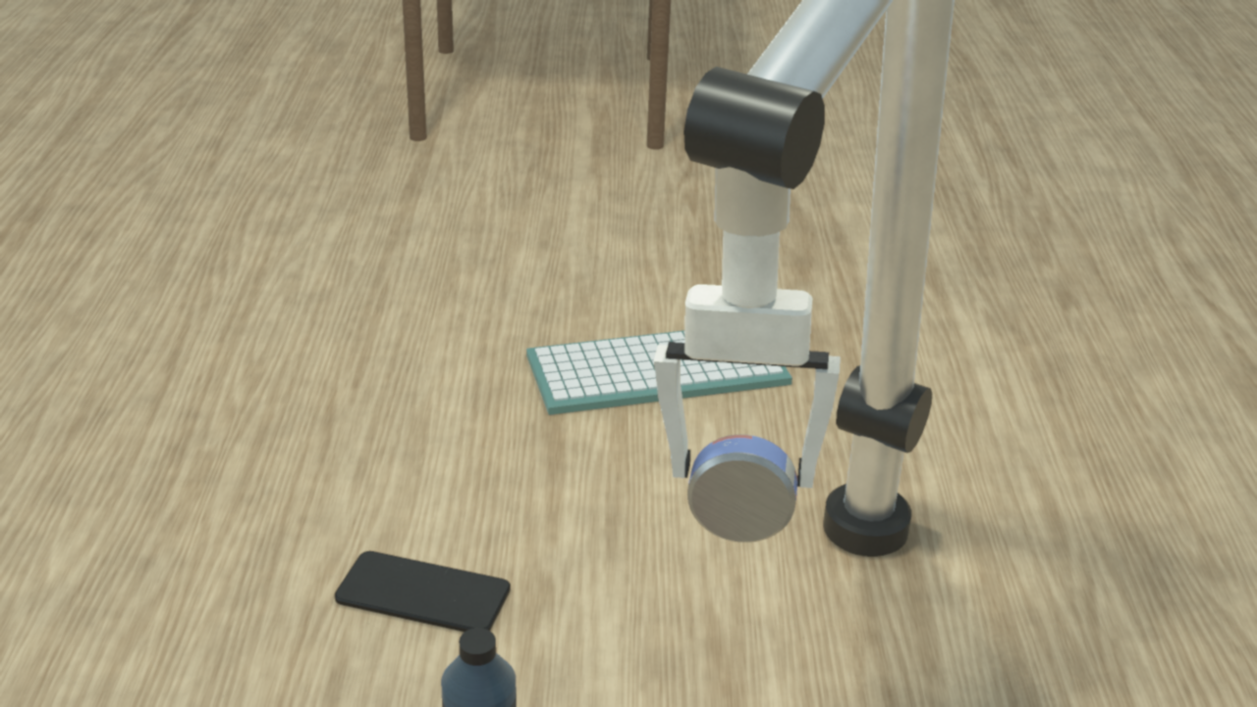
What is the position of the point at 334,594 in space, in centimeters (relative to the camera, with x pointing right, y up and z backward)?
(-28.7, -23.5, -141.2)

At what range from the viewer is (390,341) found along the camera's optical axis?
1812 mm

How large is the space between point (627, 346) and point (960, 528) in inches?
18.86

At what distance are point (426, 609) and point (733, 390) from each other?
1.671 feet

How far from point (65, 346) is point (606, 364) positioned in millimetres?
665

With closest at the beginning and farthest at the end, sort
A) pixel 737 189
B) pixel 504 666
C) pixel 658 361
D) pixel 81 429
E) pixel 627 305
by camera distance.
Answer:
pixel 737 189 < pixel 658 361 < pixel 504 666 < pixel 81 429 < pixel 627 305

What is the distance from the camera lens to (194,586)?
4.673ft

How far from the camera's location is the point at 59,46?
2599mm

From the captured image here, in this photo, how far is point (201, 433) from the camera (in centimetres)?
163.7

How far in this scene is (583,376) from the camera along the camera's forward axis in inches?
68.06

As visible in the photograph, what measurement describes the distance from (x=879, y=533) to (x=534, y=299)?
628mm

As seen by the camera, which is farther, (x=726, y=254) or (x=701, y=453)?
(x=701, y=453)

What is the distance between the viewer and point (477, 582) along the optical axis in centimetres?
143.0

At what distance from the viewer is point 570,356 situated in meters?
1.767

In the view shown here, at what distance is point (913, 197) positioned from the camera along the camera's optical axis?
124.9 centimetres

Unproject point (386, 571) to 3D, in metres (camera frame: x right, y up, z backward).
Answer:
(-0.240, -0.217, -1.439)

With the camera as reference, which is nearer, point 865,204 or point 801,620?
point 801,620
